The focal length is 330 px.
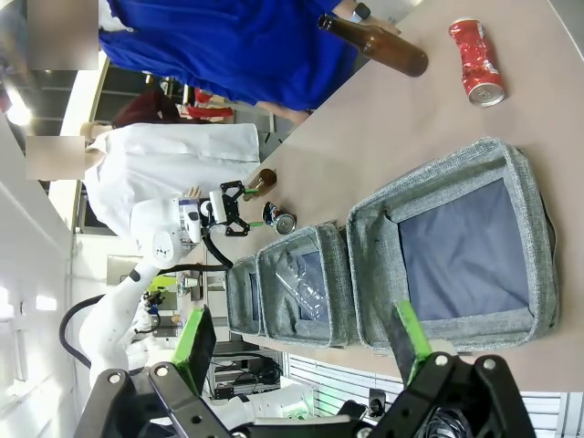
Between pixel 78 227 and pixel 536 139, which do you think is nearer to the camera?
pixel 536 139

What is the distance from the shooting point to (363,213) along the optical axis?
1.652ft

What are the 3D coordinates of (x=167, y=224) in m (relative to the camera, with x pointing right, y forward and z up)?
(-0.306, 0.767, 0.004)

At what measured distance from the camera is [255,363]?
2275 mm

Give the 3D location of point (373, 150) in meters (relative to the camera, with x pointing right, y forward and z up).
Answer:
(0.151, 0.592, 0.141)

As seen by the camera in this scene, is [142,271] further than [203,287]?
No

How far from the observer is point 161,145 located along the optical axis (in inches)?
47.29

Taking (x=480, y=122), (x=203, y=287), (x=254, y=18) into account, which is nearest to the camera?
(x=480, y=122)

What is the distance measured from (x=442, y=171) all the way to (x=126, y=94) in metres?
6.116

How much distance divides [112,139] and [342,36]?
1.101m

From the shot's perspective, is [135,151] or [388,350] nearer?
[388,350]

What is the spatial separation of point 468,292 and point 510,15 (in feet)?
1.291

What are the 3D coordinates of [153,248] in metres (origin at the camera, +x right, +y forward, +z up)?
(-0.339, 0.756, -0.056)

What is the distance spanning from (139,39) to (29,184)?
3.340 meters

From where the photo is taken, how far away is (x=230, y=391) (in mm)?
2224

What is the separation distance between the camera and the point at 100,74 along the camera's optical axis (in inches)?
184.90

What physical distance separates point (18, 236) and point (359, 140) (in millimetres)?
3476

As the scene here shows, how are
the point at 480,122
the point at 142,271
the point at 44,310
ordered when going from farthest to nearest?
1. the point at 44,310
2. the point at 142,271
3. the point at 480,122

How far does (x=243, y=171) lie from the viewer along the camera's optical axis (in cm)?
130.4

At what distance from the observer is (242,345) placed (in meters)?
2.472

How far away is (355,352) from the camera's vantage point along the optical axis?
605 millimetres

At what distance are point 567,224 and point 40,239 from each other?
177.72 inches

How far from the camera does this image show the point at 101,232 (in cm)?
518.1
